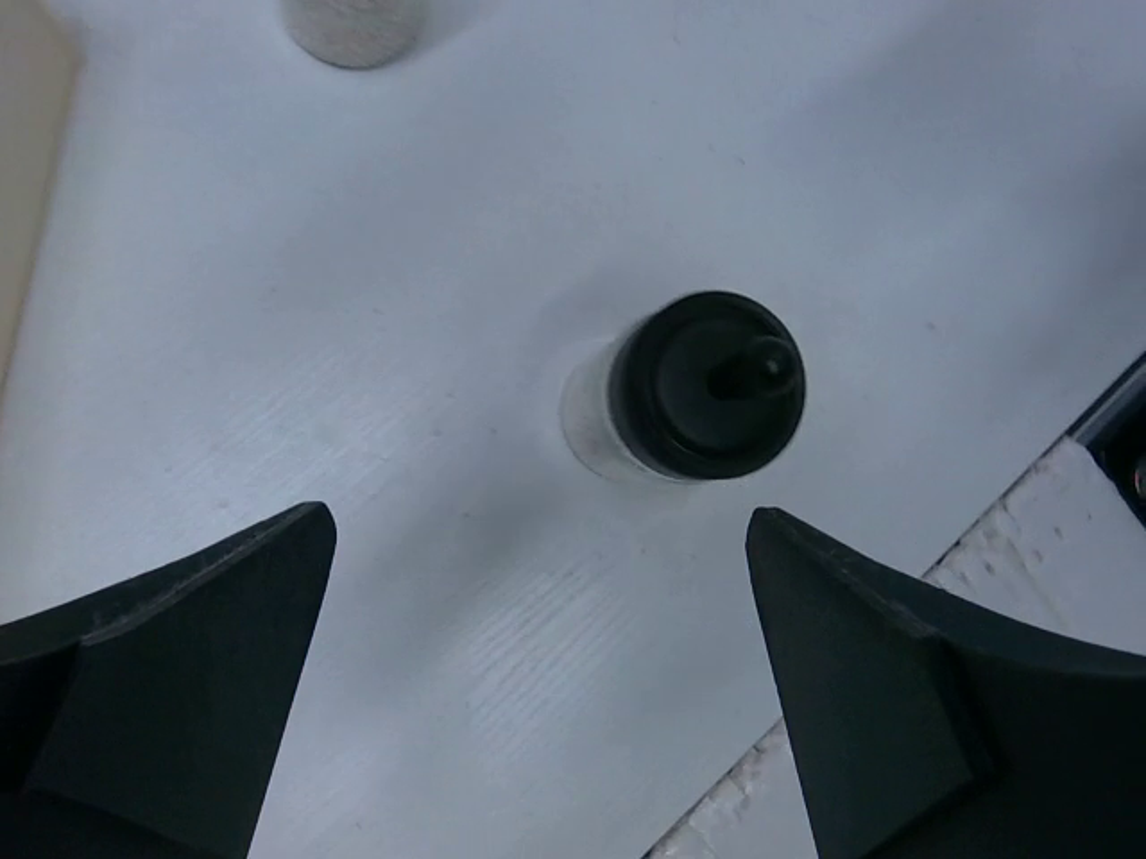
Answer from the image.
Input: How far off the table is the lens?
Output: about 31.4 cm
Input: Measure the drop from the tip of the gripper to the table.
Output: about 16.5 cm
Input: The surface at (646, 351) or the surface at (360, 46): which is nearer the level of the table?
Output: the surface at (360, 46)
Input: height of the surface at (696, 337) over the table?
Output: about 11.2 cm
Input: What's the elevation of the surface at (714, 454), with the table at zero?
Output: about 11.0 cm
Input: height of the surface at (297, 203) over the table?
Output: about 0.0 cm
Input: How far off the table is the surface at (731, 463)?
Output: about 10.9 cm
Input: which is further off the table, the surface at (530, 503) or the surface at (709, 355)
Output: the surface at (709, 355)
